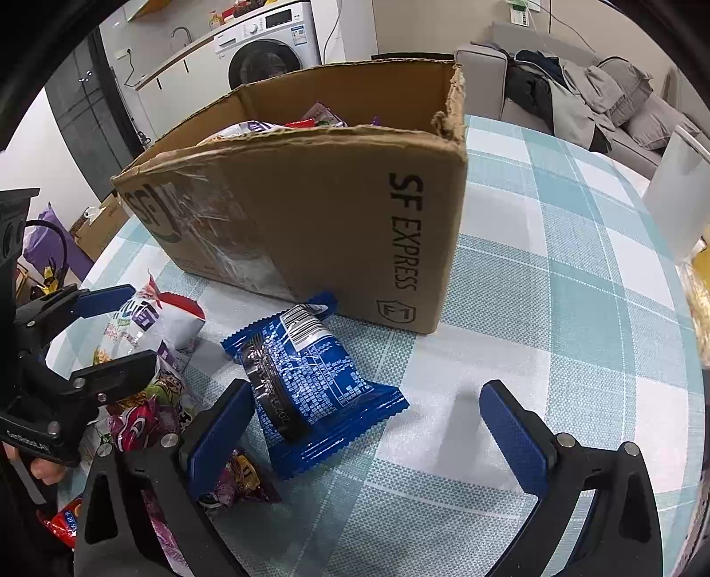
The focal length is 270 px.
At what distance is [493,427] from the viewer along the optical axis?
3.55 inches

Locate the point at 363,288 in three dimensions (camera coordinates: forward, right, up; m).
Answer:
(0.106, -0.002, 0.007)

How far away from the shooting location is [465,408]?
110 millimetres

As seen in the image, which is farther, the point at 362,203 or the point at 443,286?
the point at 443,286

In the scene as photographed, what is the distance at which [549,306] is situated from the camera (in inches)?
5.13

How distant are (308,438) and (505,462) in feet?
0.28

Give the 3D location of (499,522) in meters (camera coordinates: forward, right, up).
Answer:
(0.078, 0.057, -0.092)

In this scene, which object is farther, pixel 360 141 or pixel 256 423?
pixel 256 423

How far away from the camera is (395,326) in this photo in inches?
4.98

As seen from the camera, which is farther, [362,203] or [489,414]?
[489,414]

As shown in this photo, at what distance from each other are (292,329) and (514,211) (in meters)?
0.18

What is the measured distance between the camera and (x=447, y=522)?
3.25 inches

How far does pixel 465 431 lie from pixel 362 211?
9.7 centimetres

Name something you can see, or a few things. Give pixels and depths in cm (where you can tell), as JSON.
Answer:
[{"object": "white bin", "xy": [679, 195]}, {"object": "purple snack pack", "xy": [147, 417], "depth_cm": 7.1}, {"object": "blue biscuit pack", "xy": [306, 381], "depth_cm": 9.7}]

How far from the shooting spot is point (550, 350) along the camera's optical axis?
11.7cm

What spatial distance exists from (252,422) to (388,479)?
0.07 metres

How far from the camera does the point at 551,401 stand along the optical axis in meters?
0.10

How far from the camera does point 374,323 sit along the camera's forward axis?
0.14 meters
